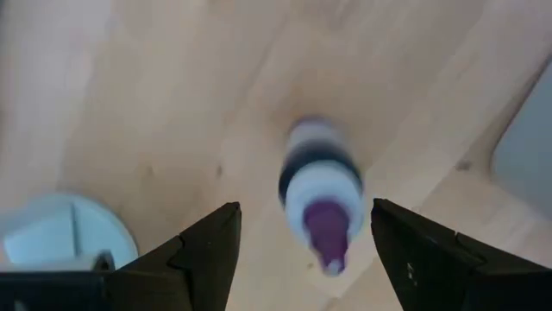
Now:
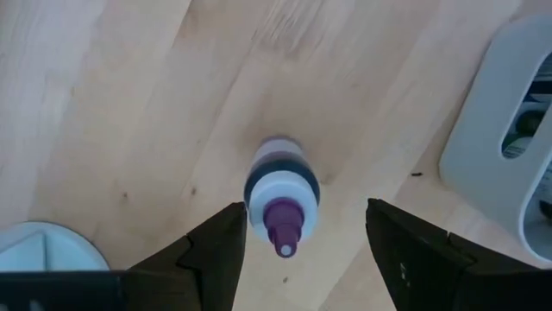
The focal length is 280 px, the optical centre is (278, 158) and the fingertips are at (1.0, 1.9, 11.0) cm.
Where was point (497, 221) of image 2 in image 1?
out of view
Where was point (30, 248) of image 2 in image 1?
[60, 219]
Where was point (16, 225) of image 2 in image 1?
[46, 195]
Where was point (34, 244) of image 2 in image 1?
[62, 216]
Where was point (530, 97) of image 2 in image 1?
out of view
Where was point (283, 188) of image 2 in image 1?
[323, 185]
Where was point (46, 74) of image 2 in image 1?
[63, 45]
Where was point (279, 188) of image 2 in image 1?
[319, 185]
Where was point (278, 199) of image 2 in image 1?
[318, 198]
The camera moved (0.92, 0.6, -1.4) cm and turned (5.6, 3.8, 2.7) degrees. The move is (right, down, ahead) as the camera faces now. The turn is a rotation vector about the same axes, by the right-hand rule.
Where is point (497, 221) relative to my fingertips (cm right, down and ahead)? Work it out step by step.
In image 1: out of view, so can't triangulate
Estimated depth ≈ 13.6 cm
Right of the camera ≈ 10.8 cm
Down from the camera ≈ 3.1 cm
Offset = (right, down, depth) − fingertips = (10.8, 3.1, 13.6) − (1.0, 1.9, 11.0) = (9.8, 1.2, 2.6) cm
Is that point where the fingertips would close? no
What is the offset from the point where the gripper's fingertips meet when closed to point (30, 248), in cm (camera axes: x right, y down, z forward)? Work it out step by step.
In image 1: (60, 219)
Lens distortion: small
With the camera's turn undone = (60, 219) rotated by (-5.6, -3.8, -2.7) degrees = (25, 265)
Parallax in y = 265 − 248 = 17 px
Pixels from centre = 265 − 158 = 107 px
Depth = (focal length × move down − pixels from centre × move ahead) ÷ parallax = (280 × 0.6 − 107 × (-1.4)) ÷ 17 = (168 − (-149.8)) ÷ 17 = 317.8 ÷ 17 = 18.7 cm
Right of the camera ≈ -16.8 cm
Down from the camera ≈ 6.1 cm
Offset = (right, down, depth) − fingertips = (-16.8, 6.1, 18.7) − (1.0, 1.9, 11.0) = (-17.8, 4.2, 7.7) cm
Is that point where the fingertips would close? no
